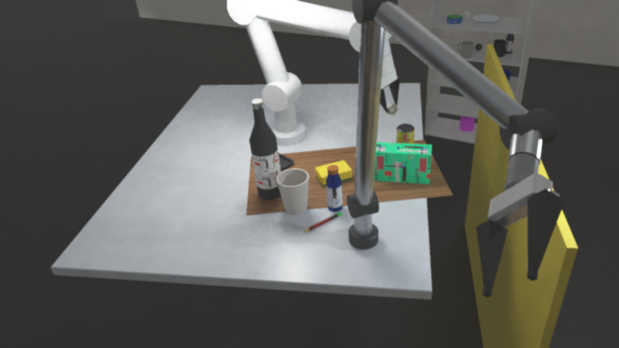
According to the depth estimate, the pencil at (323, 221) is 1.3 metres from the camera.
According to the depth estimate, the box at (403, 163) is 1.4 metres from the camera.
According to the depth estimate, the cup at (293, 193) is 1.3 metres from the camera.
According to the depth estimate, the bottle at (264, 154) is 1.4 metres from the camera.
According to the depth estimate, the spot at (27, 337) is 2.1 metres from the camera.
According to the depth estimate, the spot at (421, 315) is 2.0 metres from the camera.
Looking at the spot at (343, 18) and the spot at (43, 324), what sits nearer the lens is the spot at (343, 18).
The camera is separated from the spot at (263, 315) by 2.1 metres.
